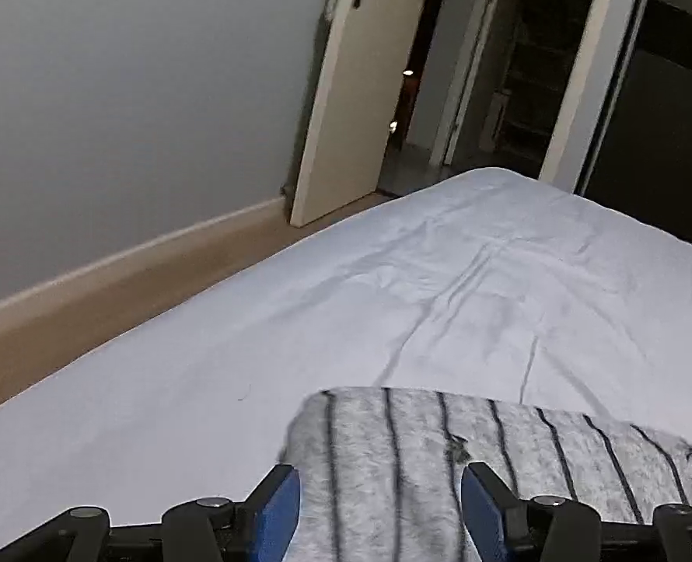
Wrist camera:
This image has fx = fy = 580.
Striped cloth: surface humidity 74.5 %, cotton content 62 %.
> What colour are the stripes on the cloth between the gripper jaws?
Black or dark grey
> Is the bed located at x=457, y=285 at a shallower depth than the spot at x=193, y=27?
yes
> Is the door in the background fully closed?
No, the door is standing open.
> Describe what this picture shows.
A gripper with two jaws is held over a grey striped cloth lying on a bed with a white sheet, with a grey wall and an open door in the background.
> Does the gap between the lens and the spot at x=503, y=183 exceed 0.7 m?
yes
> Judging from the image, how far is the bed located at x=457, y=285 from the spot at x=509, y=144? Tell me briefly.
Around 3.55 m.
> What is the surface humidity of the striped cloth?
The surface humidity of the striped cloth is 74.5 %.
